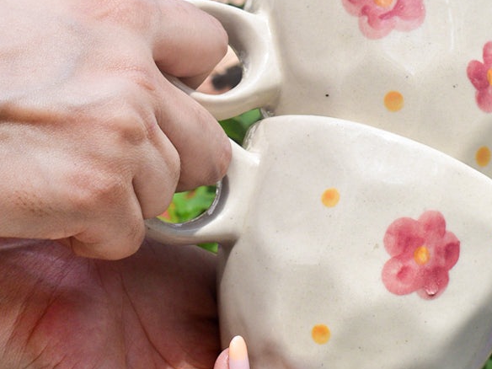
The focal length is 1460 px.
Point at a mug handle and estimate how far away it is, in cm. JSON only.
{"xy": [251, 62], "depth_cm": 41.0}
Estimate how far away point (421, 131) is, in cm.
39.5
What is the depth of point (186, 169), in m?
0.39
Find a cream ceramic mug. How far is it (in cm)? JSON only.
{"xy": [361, 269], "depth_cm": 38.5}
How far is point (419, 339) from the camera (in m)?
0.39
